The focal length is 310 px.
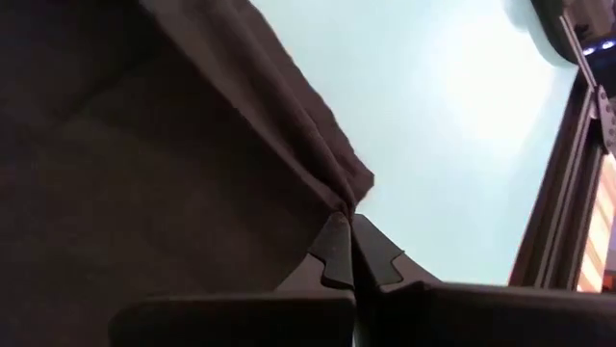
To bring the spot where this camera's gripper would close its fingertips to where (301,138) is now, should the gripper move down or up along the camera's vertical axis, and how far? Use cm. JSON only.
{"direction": "up", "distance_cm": 3.6}

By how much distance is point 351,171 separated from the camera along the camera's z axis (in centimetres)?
16.9

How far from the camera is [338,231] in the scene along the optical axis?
0.290ft

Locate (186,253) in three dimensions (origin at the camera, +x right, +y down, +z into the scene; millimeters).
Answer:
(-50, 31, 124)

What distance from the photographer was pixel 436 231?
20.3 cm

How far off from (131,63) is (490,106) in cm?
25.8

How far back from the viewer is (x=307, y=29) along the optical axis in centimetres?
17.0

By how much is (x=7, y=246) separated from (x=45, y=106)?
0.154 feet

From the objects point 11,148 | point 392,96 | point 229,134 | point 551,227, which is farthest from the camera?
point 551,227

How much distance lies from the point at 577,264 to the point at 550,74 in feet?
0.64

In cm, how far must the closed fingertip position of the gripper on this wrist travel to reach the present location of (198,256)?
6.1

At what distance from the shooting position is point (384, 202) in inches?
7.20

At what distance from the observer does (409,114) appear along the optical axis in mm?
204

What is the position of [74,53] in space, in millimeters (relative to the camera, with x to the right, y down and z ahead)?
(-85, -44, 111)

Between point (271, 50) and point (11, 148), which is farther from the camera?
point (271, 50)

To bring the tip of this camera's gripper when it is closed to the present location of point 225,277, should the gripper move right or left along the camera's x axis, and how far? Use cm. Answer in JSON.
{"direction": "left", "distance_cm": 4.7}

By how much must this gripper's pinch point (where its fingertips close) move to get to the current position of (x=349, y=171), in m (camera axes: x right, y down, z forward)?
(0.010, -0.021, 0.059)

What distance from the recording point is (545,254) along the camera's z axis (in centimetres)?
26.5

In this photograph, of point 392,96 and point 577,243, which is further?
point 577,243

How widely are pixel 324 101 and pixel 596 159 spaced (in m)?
0.37

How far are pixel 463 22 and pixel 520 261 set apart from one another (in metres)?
0.20

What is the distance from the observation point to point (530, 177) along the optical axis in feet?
0.91

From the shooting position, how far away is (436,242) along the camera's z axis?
0.661 ft

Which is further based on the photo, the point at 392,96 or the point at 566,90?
the point at 566,90

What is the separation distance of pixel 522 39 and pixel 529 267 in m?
0.22

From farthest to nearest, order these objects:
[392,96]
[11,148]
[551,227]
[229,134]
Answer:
[551,227] > [392,96] > [229,134] > [11,148]

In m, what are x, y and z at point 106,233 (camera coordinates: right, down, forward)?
(-0.074, 0.021, 0.111)
